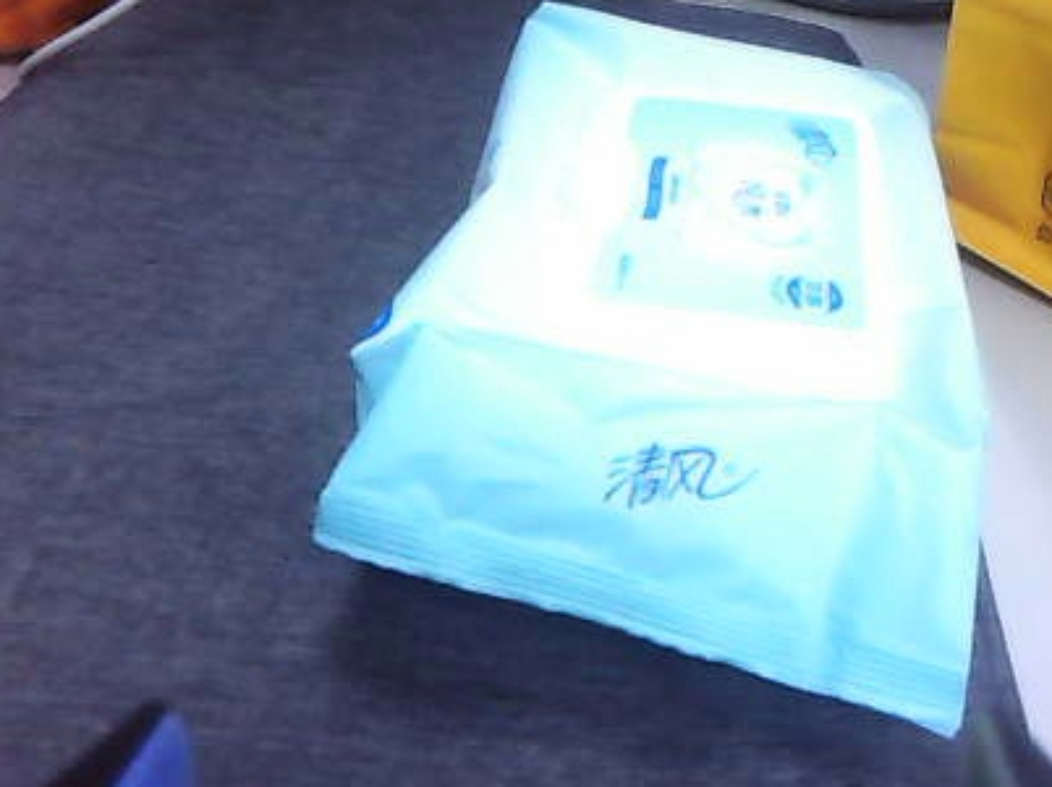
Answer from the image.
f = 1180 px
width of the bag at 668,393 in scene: 11.8cm
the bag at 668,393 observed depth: 22.4cm
